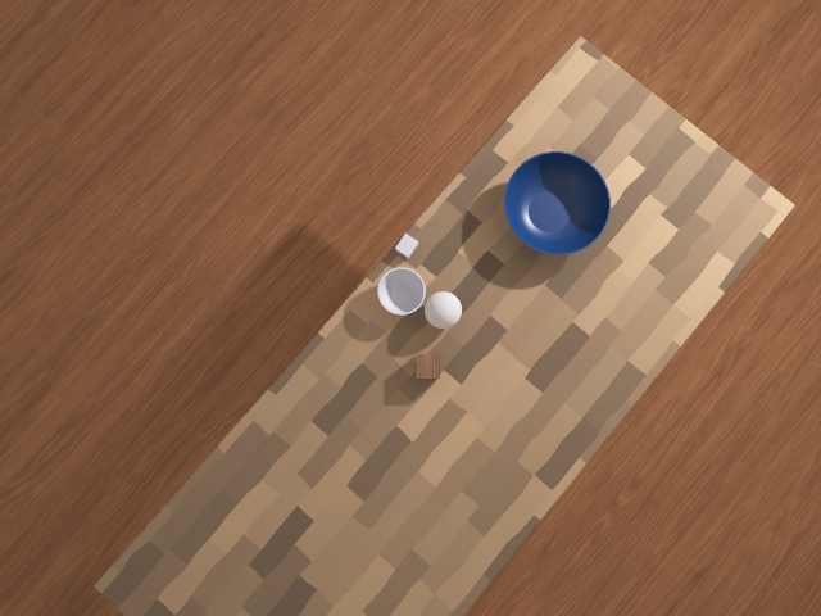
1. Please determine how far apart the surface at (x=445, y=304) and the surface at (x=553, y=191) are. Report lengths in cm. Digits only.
31.2
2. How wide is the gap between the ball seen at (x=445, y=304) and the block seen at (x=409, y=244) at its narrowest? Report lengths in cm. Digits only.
8.5
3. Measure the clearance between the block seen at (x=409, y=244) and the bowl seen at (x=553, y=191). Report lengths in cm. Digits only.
16.4
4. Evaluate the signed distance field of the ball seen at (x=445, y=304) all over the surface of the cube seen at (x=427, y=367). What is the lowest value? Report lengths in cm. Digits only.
4.6
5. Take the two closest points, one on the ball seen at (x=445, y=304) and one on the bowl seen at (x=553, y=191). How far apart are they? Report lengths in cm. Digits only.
15.2
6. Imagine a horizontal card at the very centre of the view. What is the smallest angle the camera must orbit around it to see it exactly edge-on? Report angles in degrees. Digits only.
84
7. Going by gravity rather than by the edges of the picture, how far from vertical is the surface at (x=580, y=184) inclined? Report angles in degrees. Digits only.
42
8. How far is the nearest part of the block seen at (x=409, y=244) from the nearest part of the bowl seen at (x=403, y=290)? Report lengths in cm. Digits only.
2.8
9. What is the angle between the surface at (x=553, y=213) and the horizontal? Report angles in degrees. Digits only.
0
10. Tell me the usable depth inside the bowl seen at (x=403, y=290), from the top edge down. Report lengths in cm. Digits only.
4.2
